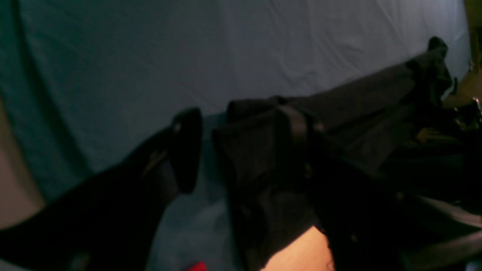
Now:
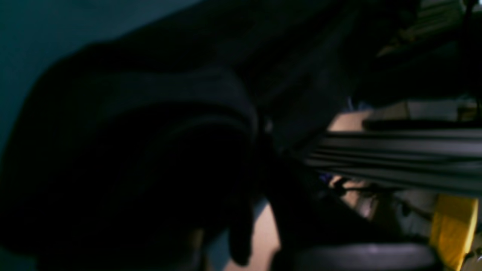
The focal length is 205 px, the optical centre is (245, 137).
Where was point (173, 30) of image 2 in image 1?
[318, 104]
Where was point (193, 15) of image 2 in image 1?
[327, 99]
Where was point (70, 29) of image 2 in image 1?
[282, 90]
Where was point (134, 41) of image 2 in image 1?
[303, 104]
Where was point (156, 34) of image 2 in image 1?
[312, 103]
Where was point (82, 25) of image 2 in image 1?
[286, 89]
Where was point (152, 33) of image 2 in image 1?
[310, 102]
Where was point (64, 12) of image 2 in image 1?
[284, 82]
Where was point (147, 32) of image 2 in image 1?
[308, 101]
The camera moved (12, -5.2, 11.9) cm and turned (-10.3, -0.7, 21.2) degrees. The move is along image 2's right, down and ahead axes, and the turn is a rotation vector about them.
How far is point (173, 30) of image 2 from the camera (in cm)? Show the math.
Same point in image 1: (318, 104)
Lens distortion: small
With the camera's turn undone = (318, 104) rotated by (10.3, 0.7, -21.2) degrees = (300, 38)
Parallax in x = 300 − 173 = 127 px
Pixels from centre = 300 − 245 = 55 px
Depth = (focal length × move right − pixels from centre × move ahead) / parallax = (205 × 12 − 55 × 11.9) / 127 = (2460 − 654.5) / 127 = 1805.5 / 127 = 14.2 cm
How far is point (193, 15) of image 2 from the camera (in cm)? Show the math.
Same point in image 1: (327, 99)
Lens distortion: small
With the camera's turn undone = (327, 99) rotated by (10.3, 0.7, -21.2) degrees = (308, 29)
Parallax in x = 308 − 193 = 115 px
Pixels from centre = 308 − 245 = 63 px
Depth = (focal length × move right − pixels from centre × move ahead) / parallax = (205 × 12 − 63 × 11.9) / 115 = (2460 − 749.7) / 115 = 1710.3 / 115 = 14.9 cm
